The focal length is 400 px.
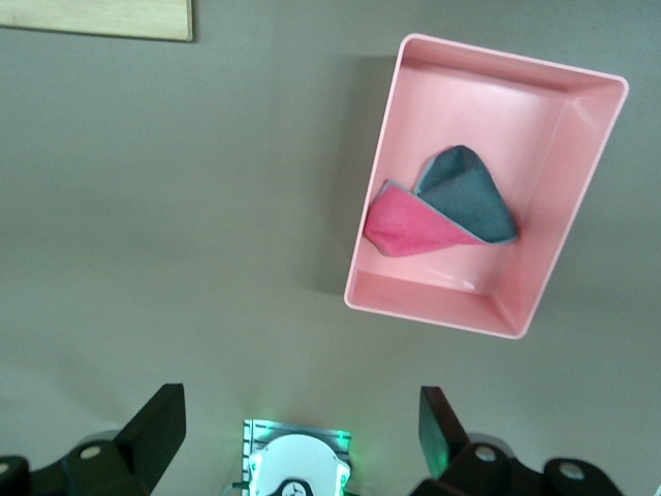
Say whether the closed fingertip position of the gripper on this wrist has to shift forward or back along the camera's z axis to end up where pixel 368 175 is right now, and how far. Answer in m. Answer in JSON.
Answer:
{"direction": "forward", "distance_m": 0.393}

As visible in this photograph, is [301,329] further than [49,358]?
No

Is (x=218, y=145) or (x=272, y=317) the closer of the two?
(x=218, y=145)

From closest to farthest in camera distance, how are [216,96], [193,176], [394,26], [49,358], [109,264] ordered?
[394,26]
[216,96]
[193,176]
[109,264]
[49,358]

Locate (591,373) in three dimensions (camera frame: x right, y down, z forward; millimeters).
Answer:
(422, 202, 647)

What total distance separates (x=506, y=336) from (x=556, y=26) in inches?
15.28

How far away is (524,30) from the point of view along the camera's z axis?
48.2cm

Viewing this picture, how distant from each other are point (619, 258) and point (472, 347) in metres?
0.249

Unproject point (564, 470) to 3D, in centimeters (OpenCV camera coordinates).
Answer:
(5.6, 5.4, 9.6)

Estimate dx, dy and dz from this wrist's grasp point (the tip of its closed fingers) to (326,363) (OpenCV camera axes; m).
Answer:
(0.000, 0.130, 0.503)

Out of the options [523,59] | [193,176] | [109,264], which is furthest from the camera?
[109,264]

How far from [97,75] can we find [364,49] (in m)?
0.352

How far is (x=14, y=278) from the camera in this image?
0.638 metres

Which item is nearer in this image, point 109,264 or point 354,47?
point 354,47

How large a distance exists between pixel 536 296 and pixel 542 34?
1.054ft

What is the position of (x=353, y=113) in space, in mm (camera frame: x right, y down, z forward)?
(27, -180, 527)

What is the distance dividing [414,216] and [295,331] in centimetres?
26.5

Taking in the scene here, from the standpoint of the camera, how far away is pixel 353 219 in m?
0.579

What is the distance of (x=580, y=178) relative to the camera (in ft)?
1.489

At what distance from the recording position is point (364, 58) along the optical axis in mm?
503

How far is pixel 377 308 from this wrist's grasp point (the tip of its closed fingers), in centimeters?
36.4

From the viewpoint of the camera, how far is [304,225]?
0.585m

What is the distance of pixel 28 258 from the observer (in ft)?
2.048

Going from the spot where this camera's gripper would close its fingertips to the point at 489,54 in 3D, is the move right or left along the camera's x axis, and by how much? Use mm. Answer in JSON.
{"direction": "right", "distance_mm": 173}

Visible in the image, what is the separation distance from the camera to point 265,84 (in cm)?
51.9

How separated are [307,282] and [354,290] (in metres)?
0.104

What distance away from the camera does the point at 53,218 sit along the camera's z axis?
0.598 m
